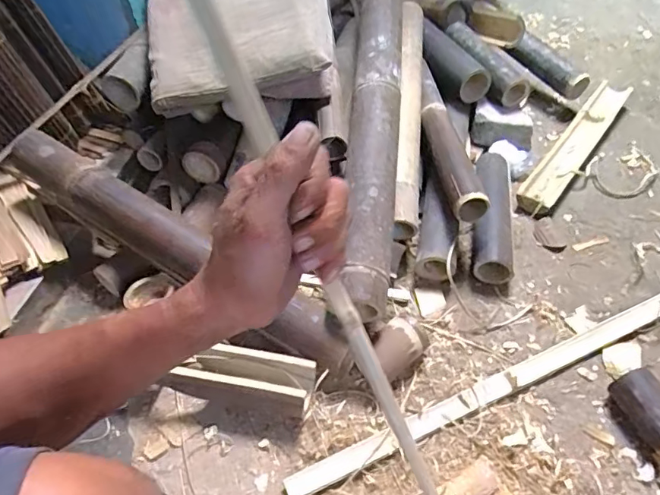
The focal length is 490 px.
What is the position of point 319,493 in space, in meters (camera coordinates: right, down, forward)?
(-0.013, 0.306, 0.611)

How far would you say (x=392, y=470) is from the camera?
2.067 ft

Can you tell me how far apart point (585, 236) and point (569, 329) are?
7.88 inches

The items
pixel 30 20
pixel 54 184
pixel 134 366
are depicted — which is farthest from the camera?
pixel 30 20

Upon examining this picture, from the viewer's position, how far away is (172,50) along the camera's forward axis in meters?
0.81

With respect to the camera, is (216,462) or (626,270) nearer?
(216,462)

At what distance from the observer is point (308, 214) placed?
29.9cm

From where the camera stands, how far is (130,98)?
94.7 cm

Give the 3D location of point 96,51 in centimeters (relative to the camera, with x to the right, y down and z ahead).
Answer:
(-54.5, -45.9, 115.2)

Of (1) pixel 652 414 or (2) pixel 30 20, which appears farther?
(2) pixel 30 20

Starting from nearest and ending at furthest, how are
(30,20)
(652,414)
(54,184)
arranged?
(652,414)
(54,184)
(30,20)

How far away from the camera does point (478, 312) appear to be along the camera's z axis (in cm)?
76.6

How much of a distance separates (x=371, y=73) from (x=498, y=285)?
16.28 inches

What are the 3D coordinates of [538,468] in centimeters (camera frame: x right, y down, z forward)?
(26.3, 27.9, 61.4)

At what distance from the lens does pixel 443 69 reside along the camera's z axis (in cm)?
105.8

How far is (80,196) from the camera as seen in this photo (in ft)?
2.47

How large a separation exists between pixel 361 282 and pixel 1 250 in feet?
1.85

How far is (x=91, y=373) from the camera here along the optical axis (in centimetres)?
30.3

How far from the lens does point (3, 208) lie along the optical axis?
2.704 feet

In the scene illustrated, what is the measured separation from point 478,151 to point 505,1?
2.196 feet

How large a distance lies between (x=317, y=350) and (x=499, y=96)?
2.090 feet

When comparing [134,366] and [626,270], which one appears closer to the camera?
[134,366]

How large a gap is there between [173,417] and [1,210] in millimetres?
465
